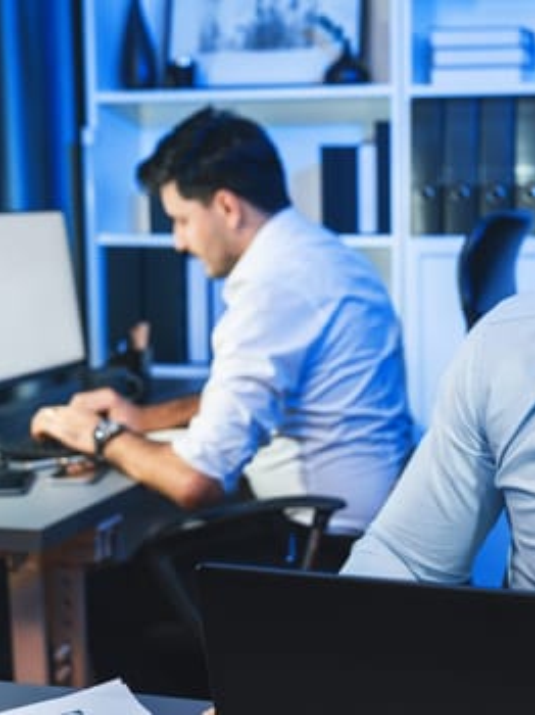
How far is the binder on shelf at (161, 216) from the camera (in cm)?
373.4
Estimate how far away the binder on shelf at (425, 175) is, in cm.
352.0
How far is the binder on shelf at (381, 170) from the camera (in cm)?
361.3
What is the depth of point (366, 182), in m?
3.65
